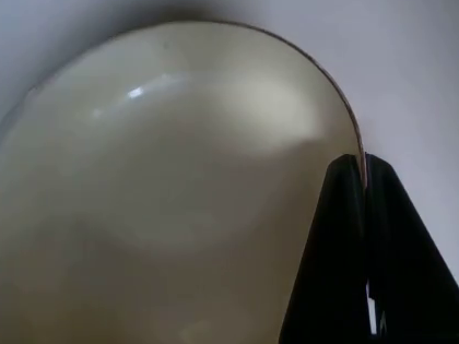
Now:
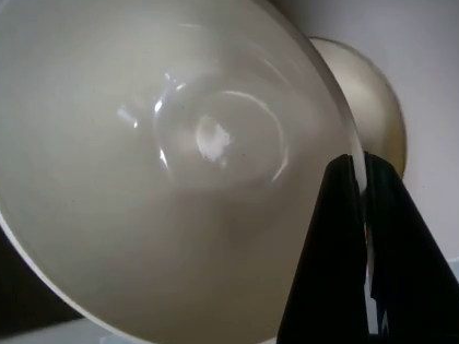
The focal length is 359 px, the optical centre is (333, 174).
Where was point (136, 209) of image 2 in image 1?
out of view
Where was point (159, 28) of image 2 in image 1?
out of view
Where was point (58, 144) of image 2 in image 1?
out of view
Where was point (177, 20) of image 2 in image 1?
out of view
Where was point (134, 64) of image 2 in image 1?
out of view
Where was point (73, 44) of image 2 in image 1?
out of view
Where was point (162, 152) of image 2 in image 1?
out of view
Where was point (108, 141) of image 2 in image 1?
out of view
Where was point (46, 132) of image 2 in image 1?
out of view
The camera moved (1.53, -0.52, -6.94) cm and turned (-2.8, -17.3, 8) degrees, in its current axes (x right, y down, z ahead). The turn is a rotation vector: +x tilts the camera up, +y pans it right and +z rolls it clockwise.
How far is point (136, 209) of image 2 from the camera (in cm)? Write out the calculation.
Same point in image 1: out of view, so can't triangulate
Depth by eye: about 18.2 cm
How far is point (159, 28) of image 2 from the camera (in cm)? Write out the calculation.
Same point in image 1: out of view, so can't triangulate
Depth by eye: about 15.0 cm
